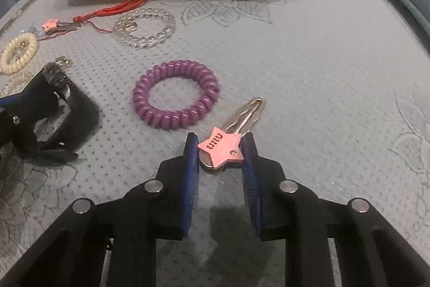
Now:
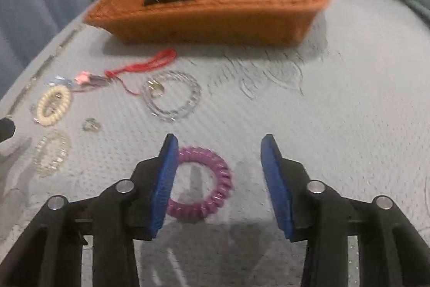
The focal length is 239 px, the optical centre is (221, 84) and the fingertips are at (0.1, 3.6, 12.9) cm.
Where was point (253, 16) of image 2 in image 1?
out of view
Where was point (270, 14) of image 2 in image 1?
out of view
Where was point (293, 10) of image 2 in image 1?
out of view
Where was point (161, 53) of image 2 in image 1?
out of view
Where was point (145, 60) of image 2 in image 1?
[115, 5]
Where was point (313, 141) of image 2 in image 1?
[288, 56]
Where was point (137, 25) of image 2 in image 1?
out of view
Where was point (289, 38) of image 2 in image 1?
out of view
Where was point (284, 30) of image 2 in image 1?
out of view
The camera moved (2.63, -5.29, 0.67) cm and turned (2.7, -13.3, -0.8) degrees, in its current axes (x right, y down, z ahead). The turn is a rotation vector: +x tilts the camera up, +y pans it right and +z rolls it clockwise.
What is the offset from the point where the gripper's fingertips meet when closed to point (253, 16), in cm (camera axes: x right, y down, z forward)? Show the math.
Same point in image 1: out of view, so can't triangulate
Depth ≈ 19.5 cm
Right of the camera ≈ 2.7 cm
Down from the camera ≈ -5.7 cm
From the fingertips = (right, down, depth) − fingertips = (2.7, -5.7, 19.5) − (0.1, 3.6, 12.9) = (2.6, -9.3, 6.6) cm
Between the fingers? no
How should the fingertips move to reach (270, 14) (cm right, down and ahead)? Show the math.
Same point in image 1: out of view, so can't triangulate
Depth ≈ 18.2 cm
Right of the camera ≈ 3.9 cm
Down from the camera ≈ -5.6 cm
From the fingertips = (right, down, depth) − fingertips = (3.9, -5.6, 18.2) − (0.1, 3.6, 12.9) = (3.8, -9.2, 5.3) cm
Between the fingers? no
